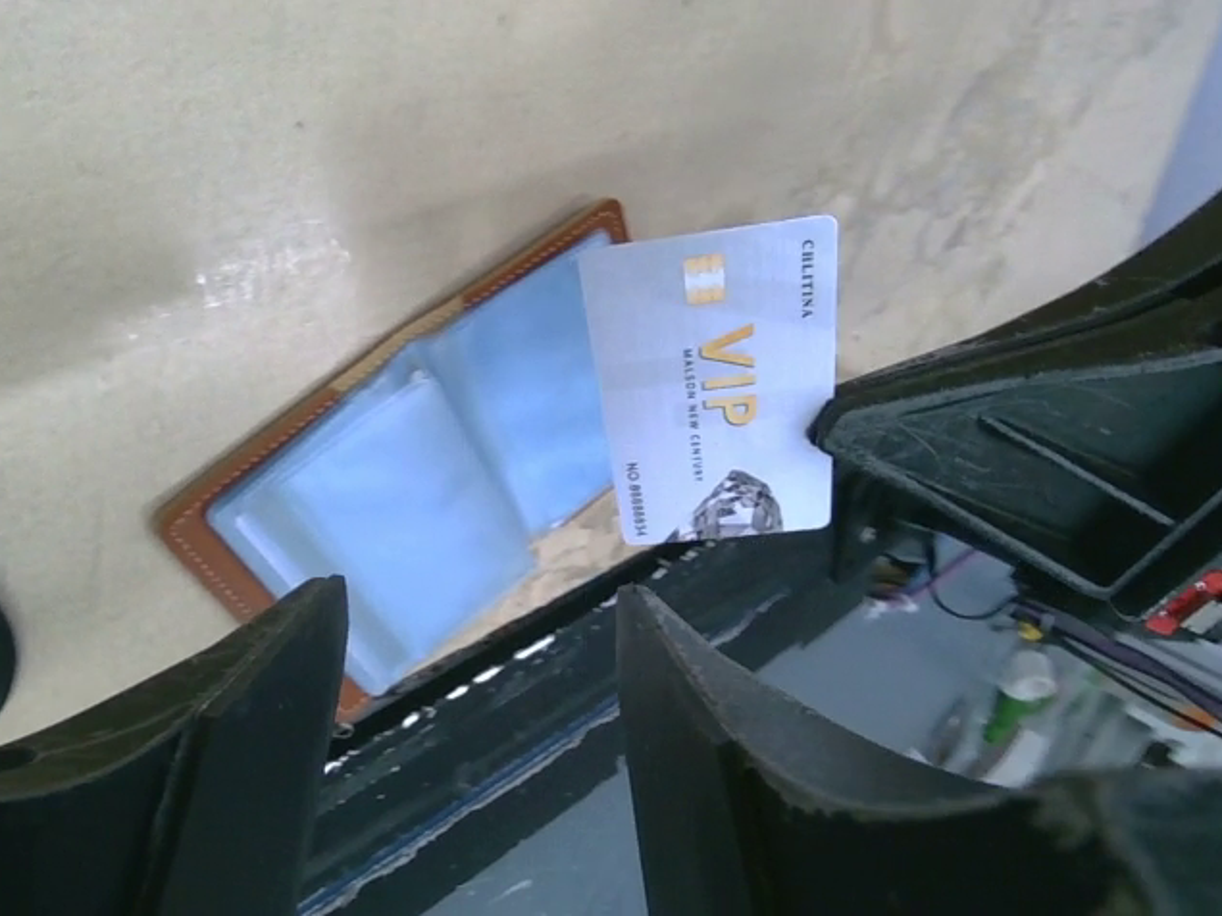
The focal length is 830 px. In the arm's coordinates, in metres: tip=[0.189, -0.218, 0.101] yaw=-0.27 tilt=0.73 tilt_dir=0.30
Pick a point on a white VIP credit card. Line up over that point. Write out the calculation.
White VIP credit card: at (711, 385)
Where the gripper would land: (274, 421)
Gap right in the image ≈ 0.077 m
Gap up in the image ≈ 0.018 m
Image right, in the arm's axes = (cos(yaw), sin(yaw)) = (cos(-0.27), sin(-0.27)) = (0.964, -0.267)
Image up, in the arm's axes = (-sin(yaw), cos(yaw)) = (0.267, 0.964)
Move = gap right × image right + gap up × image up = 0.077 × (0.964, -0.267) + 0.018 × (0.267, 0.964) = (0.079, -0.003) m
Target = tip + move = (0.189, -0.218) + (0.079, -0.003) = (0.268, -0.221) m
Length of the move = √(0.079² + (-0.003)²) = 0.079 m
Lined up before the move (within 0.02 m)? 0.079 ≥ 0.02, so no
